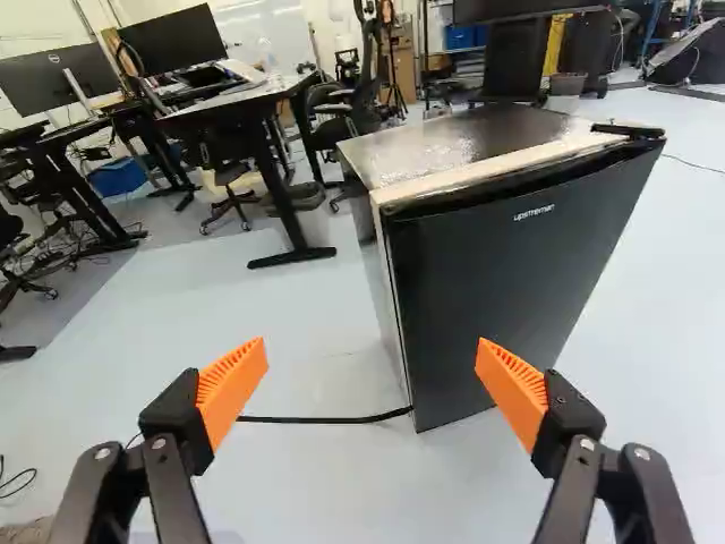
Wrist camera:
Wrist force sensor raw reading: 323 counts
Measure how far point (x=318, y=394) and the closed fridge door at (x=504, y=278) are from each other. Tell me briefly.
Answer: Roughly 0.80 m.
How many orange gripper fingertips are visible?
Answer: Two.
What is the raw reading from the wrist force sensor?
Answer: The wrist force sensor reads 323 counts.
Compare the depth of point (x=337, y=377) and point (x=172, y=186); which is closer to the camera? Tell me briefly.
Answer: Going with point (x=337, y=377).
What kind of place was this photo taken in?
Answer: It looks like an indoor office or lab workspace with desks, monitors and office chairs.
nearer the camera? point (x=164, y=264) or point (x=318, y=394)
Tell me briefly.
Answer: Point (x=318, y=394) is nearer.
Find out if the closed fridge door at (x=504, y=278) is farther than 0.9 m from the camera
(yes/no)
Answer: No.
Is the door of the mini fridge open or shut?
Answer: The mini fridge door is shut.
